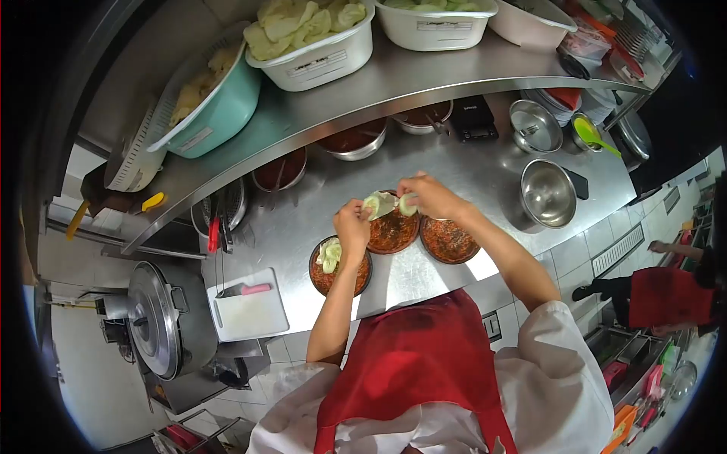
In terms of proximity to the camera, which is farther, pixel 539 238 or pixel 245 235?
pixel 245 235

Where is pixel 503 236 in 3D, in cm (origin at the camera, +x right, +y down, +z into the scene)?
(22.0, 1.1, 36.1)

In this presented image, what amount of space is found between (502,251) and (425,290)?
28.3 cm

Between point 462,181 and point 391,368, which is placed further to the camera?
point 462,181

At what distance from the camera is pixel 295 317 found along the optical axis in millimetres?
623

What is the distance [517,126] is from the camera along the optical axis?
58.1cm

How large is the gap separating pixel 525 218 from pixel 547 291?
377 millimetres

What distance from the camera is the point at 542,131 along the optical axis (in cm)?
58.9

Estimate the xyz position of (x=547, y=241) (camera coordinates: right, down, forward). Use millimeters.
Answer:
(515, 35, 560)

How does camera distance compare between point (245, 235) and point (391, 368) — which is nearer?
point (391, 368)

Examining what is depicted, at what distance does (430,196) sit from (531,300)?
0.266m

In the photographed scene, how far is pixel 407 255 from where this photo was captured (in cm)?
60.8

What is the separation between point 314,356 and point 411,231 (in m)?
0.382

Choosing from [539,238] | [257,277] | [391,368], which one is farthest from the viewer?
[257,277]

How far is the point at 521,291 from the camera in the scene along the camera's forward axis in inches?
13.24

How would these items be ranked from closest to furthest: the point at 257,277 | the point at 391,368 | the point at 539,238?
the point at 391,368
the point at 539,238
the point at 257,277

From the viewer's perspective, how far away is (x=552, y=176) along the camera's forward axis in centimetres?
51.0

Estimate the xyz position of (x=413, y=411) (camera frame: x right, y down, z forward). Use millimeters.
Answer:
(36, 178, 174)

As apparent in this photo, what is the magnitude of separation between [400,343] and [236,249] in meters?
0.642

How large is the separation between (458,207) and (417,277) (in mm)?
266

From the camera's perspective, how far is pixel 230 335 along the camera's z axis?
0.651 metres

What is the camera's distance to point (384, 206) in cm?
62.0

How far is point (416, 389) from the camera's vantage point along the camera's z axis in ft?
0.666
